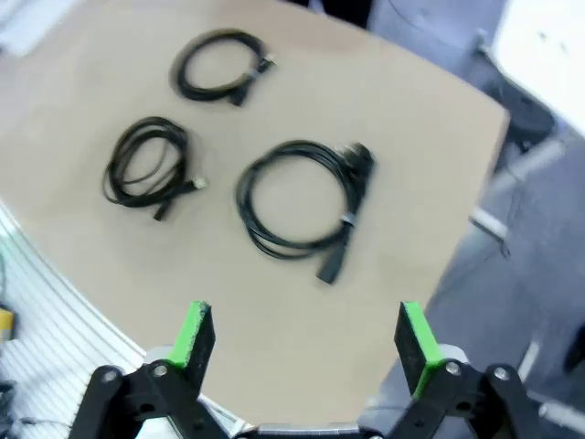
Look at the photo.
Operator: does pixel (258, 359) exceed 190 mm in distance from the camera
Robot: yes
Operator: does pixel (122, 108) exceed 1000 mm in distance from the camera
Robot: no
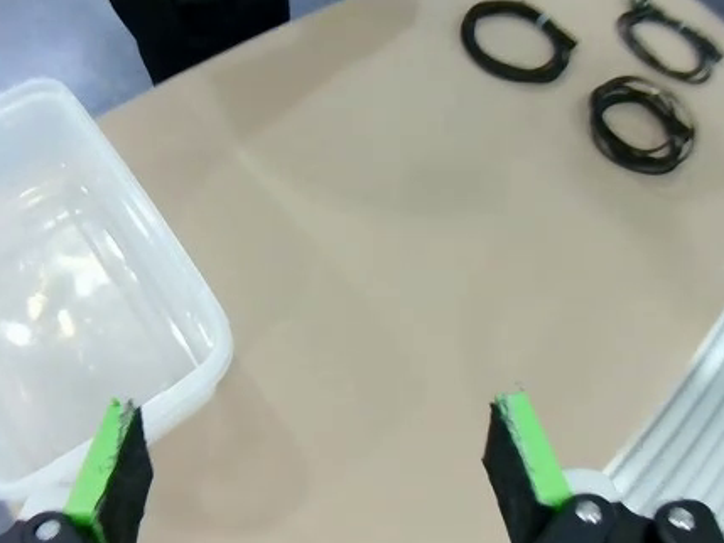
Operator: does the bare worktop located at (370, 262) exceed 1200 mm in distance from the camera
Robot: no
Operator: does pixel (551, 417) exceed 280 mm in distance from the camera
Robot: yes
